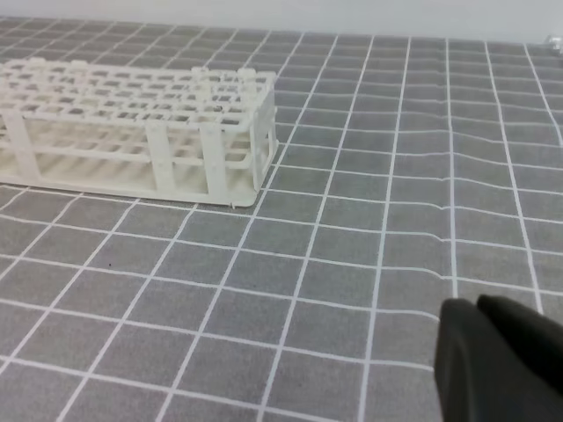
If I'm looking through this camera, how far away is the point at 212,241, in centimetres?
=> About 37.2 cm.
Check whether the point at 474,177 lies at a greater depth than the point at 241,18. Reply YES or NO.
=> NO.
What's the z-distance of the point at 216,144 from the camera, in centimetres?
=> About 37.1 cm.
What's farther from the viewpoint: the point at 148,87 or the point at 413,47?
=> The point at 413,47.
